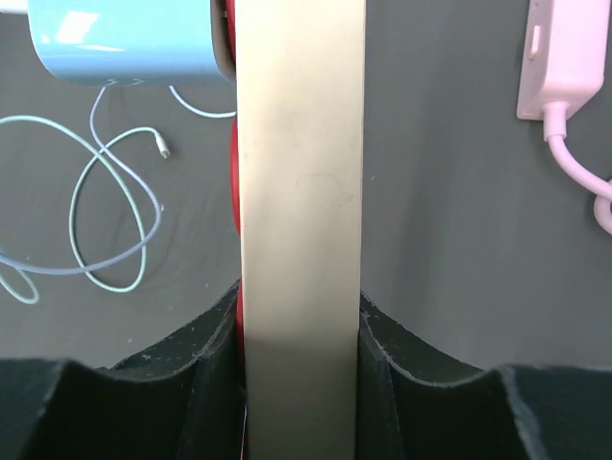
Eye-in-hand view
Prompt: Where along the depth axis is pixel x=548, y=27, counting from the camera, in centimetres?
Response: Roughly 20.2 centimetres.

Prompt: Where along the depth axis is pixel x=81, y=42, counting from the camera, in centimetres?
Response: Roughly 9.0 centimetres.

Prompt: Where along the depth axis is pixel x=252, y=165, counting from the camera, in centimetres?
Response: Roughly 8.8 centimetres.

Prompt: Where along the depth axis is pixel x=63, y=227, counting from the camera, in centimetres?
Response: Roughly 35.4 centimetres.

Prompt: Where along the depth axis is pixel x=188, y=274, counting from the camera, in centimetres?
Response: Roughly 29.8 centimetres.

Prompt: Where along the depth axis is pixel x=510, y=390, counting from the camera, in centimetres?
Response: Roughly 3.5 centimetres.

